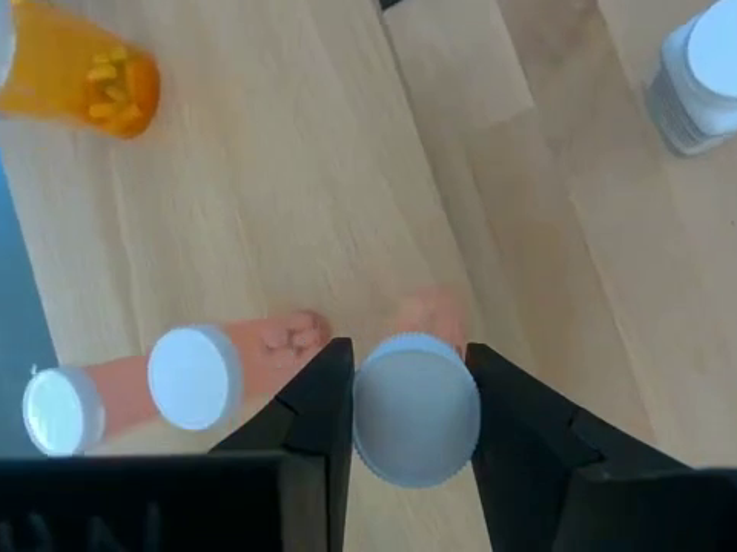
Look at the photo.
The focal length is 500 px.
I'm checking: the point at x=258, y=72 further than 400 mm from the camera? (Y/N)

N

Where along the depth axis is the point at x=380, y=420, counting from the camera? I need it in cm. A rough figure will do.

approximately 9 cm

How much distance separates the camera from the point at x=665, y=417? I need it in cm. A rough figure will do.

approximately 27 cm

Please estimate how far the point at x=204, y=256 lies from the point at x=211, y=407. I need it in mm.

approximately 88 mm

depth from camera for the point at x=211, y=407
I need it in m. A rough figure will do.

approximately 0.12 m

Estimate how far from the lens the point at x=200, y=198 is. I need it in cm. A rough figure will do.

approximately 20 cm

